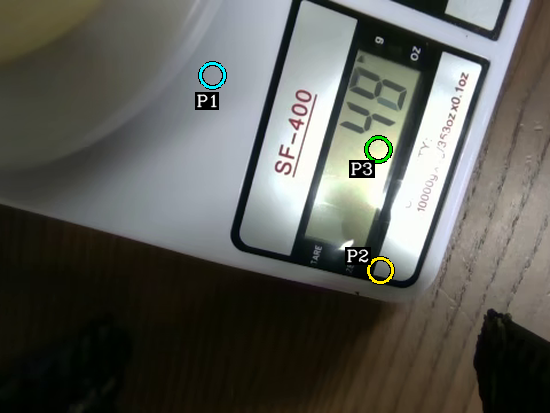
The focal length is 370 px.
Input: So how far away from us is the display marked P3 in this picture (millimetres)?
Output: Approximately 100 mm.
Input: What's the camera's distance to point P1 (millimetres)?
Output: Approximately 95 mm.
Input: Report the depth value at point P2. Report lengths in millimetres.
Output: Approximately 106 mm.
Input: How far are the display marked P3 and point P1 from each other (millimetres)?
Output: Approximately 48 mm.
